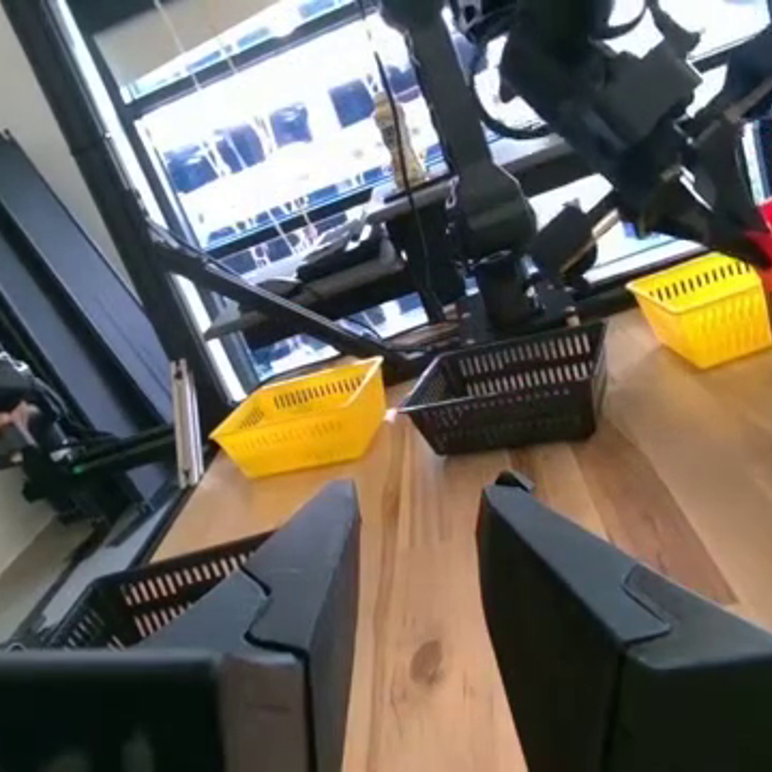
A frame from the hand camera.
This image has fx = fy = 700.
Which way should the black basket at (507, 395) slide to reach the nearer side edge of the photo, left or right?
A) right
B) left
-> A)
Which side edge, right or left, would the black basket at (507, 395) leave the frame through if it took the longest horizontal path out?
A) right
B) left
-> B)
